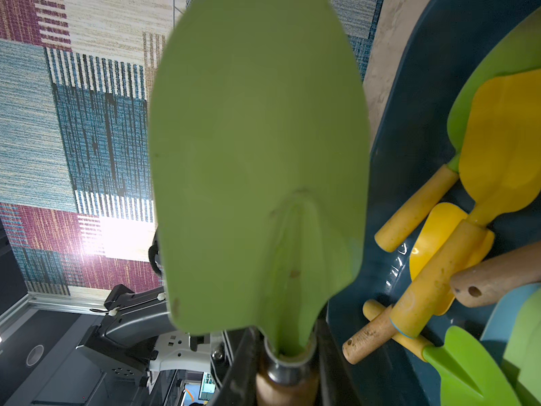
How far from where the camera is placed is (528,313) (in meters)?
0.113

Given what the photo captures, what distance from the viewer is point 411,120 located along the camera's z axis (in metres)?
0.215

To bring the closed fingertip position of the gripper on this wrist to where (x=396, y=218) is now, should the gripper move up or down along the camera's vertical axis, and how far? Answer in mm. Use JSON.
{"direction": "up", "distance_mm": 34}

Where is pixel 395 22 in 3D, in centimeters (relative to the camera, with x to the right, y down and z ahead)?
(21.0, -28.0, 36.4)

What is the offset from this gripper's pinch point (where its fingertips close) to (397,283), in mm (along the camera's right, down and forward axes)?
(152, 43, 179)

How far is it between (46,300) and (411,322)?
3.673 ft

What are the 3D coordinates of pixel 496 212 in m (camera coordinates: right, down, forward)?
(0.166, 0.007, 0.156)

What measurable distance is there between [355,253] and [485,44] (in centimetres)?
20.9

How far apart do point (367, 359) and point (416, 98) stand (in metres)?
0.273

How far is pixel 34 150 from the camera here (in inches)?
25.11

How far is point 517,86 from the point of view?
0.143 metres

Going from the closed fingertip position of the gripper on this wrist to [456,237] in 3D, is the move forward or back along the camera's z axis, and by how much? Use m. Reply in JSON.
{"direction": "forward", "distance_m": 0.078}

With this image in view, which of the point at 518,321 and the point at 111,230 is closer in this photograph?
the point at 518,321

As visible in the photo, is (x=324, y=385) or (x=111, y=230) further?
(x=111, y=230)

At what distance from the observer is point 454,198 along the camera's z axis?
205 millimetres

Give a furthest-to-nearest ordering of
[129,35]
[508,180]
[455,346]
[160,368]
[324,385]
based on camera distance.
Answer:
[129,35], [160,368], [455,346], [508,180], [324,385]

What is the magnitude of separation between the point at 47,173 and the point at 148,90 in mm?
372

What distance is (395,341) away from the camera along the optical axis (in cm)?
26.1

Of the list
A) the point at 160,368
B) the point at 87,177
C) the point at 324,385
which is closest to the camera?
the point at 324,385

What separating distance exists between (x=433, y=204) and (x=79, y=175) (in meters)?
0.825

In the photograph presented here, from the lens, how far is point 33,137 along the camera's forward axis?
62.5 centimetres

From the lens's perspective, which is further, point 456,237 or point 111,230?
point 111,230

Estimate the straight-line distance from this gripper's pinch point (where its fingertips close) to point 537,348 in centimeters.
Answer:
13.2

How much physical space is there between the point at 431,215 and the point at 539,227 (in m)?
0.086

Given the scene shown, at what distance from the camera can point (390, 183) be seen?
24.7 cm

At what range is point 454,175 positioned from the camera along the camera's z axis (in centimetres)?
19.8

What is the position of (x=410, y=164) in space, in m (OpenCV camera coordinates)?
(0.152, -0.039, 0.237)
